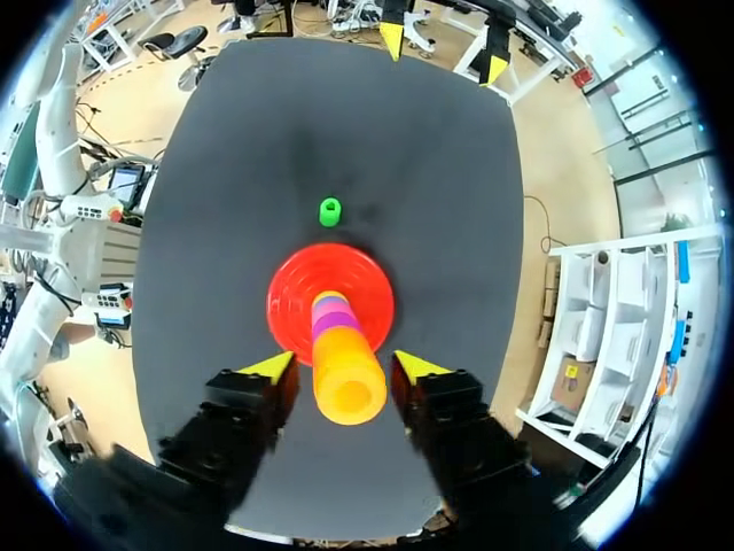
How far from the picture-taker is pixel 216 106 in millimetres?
317

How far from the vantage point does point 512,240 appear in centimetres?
36.7

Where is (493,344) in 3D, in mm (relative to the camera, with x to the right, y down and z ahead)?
(246, 135, 358)

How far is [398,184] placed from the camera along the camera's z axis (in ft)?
1.137

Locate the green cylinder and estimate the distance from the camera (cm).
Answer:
(329,210), 28.3 cm

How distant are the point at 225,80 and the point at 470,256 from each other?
1.840 feet

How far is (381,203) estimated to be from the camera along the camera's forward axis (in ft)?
1.126

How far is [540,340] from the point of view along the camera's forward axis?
1119mm

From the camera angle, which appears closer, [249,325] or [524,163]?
[249,325]

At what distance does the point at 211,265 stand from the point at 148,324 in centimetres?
17.7

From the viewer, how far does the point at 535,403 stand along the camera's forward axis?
1003 millimetres

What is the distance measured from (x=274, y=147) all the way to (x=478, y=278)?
384 millimetres

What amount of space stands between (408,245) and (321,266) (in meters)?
0.131

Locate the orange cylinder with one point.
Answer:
[350,388]

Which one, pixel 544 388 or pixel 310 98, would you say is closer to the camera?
pixel 310 98

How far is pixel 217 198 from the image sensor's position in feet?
1.043

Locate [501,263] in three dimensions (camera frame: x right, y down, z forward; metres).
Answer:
(0.257, -0.008, 0.363)

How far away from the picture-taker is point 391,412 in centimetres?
33.8

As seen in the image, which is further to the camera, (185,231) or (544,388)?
(544,388)
